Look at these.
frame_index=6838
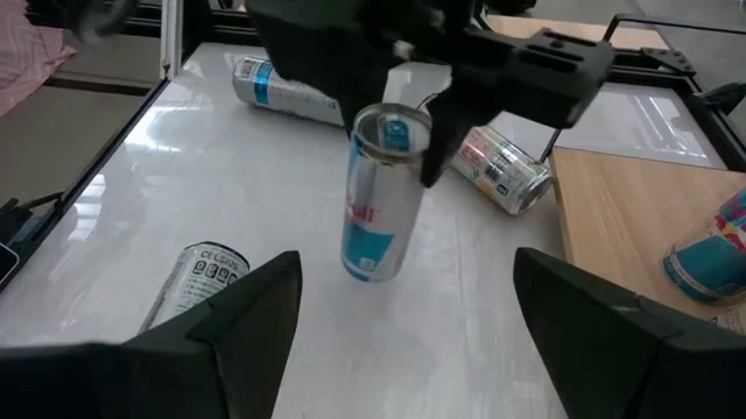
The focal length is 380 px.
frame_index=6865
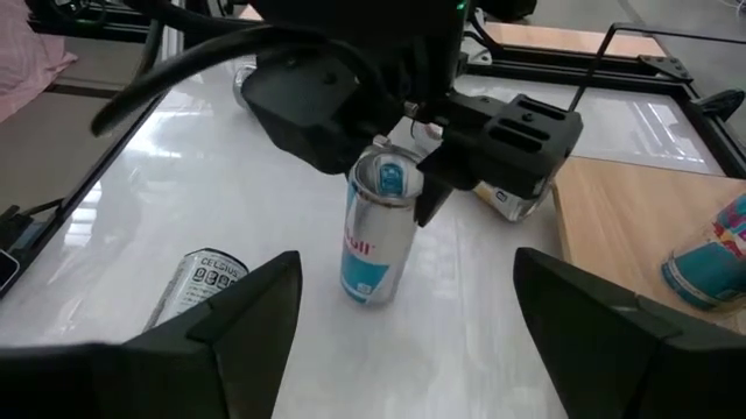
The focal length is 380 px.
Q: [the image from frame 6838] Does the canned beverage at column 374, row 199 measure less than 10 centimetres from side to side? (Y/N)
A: Y
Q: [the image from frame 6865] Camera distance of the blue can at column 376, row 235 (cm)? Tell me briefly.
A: Approximately 25.0 centimetres.
